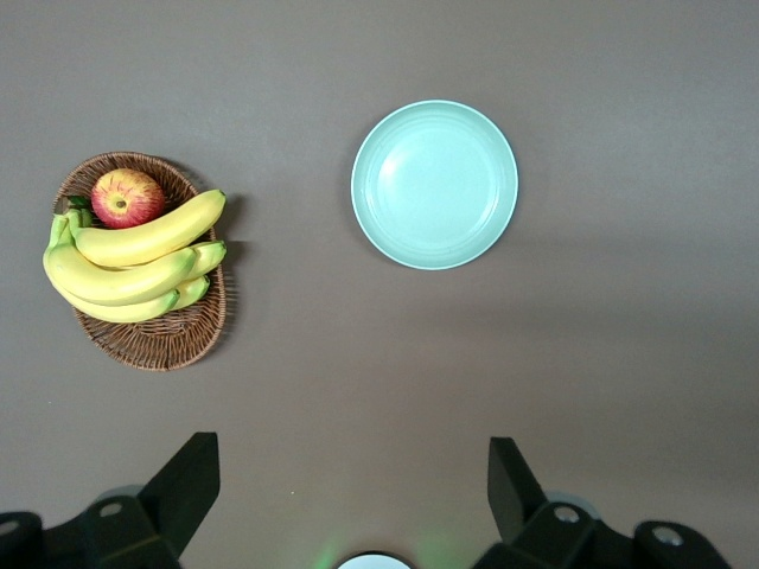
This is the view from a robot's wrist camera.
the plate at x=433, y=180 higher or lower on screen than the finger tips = higher
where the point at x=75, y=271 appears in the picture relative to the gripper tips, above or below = above
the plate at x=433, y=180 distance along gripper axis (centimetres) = 41
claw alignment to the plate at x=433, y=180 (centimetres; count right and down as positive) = (7, -16)
